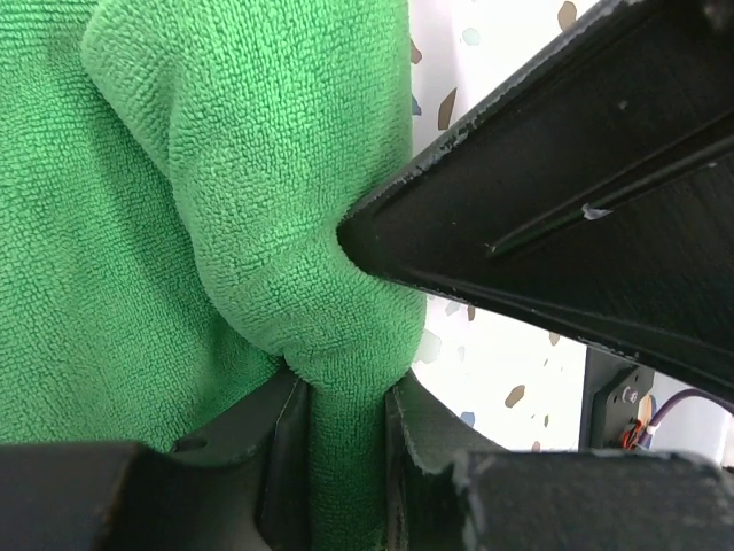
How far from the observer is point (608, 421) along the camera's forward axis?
33.7 centimetres

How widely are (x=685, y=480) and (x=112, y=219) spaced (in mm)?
111

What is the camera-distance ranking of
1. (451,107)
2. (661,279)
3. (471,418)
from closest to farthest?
(661,279) → (451,107) → (471,418)

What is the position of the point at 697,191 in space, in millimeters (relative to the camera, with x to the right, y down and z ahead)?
(49, -13, 67)

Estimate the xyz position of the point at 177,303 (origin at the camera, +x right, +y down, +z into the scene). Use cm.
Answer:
(-5.0, 0.6, 11.3)

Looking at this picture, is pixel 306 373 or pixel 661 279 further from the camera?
pixel 306 373

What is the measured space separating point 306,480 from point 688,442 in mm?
622

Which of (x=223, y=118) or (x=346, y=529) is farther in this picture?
(x=346, y=529)

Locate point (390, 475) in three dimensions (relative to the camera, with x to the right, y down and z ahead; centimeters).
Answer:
(0.4, 4.5, 10.2)

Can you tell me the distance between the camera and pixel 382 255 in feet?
0.31

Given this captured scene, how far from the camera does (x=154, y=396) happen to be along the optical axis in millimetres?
111

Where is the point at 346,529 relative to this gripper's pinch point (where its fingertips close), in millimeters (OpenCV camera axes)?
(1, 38, -37)

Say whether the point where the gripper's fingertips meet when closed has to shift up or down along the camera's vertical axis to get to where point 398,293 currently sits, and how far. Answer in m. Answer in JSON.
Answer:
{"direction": "up", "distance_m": 0.021}

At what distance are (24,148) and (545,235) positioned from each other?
0.10 meters

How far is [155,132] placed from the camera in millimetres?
91

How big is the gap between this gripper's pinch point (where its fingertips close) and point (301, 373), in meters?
0.04

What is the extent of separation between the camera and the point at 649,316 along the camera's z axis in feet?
0.25

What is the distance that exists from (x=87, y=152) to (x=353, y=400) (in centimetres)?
8.1

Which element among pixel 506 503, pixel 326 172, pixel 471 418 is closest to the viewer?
pixel 506 503

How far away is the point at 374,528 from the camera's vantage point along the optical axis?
11.4cm

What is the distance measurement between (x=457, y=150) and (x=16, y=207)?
86mm

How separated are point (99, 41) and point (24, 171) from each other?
0.03 metres

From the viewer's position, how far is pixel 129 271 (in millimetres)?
105

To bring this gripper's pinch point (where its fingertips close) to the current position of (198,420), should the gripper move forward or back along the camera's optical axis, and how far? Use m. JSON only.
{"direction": "back", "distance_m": 0.028}

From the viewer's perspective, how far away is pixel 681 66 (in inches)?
2.46

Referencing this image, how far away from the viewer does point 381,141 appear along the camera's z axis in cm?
9.9

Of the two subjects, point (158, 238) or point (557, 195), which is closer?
point (557, 195)
